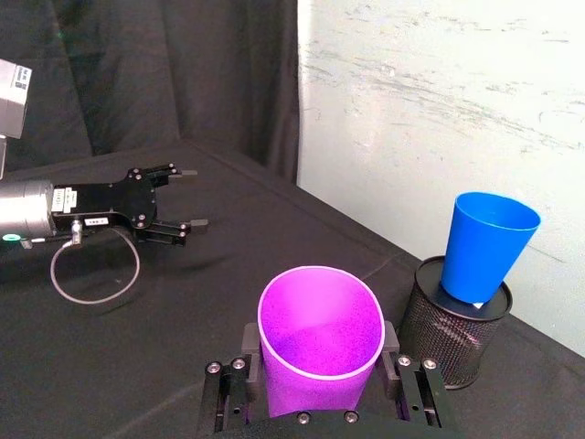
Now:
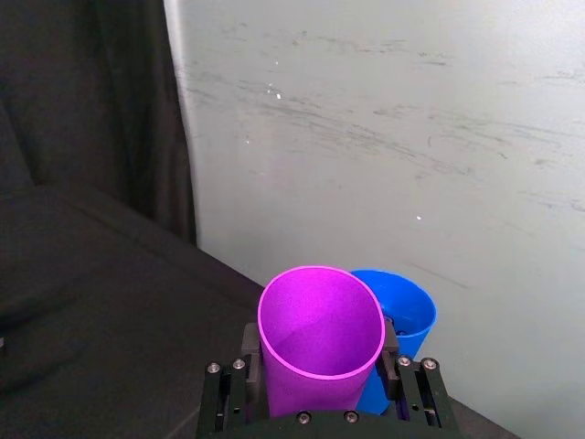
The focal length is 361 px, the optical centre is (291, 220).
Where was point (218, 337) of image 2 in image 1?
[336, 259]
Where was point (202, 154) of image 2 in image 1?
[311, 125]
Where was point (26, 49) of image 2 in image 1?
[192, 28]
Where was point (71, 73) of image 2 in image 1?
[220, 48]
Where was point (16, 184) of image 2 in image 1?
[169, 136]
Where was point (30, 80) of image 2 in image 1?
[191, 53]
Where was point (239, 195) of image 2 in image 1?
[341, 164]
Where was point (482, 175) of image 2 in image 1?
out of view
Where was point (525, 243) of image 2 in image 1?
out of view
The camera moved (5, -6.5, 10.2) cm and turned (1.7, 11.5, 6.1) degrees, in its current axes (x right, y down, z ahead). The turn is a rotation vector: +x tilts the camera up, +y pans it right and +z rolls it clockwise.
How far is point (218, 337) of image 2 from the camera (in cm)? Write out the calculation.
Same point in image 1: (336, 259)
Lens distortion: small
Without the rotation = (336, 259) rotated by (-1.7, -11.5, -6.1) degrees = (268, 268)
Shift in y = 268 − 337 = -69 px
Pixels from centre = 268 − 220 = 48 px
Depth = (focal length × move down − pixels from centre × move ahead) ÷ shift = (361 × (-6.5) − 48 × 10.2) ÷ (-69) = (-2346.5 − 489.6) ÷ (-69) = -2836.1 ÷ (-69) = 41.1 cm
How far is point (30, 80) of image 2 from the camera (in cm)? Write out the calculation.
Same point in image 1: (191, 53)
Lens distortion: small
Without the rotation = (191, 53) rotated by (-1.7, -11.5, -6.1) degrees = (91, 69)
Shift in x = 91 − 30 = 61 px
Pixels from centre = 91 − 291 = -200 px
Depth = (focal length × move right − pixels from centre × move ahead) ÷ shift = (361 × 5 − (-200) × 10.2) ÷ 61 = (1805 − (-2040)) ÷ 61 = 3845 ÷ 61 = 63.0 cm
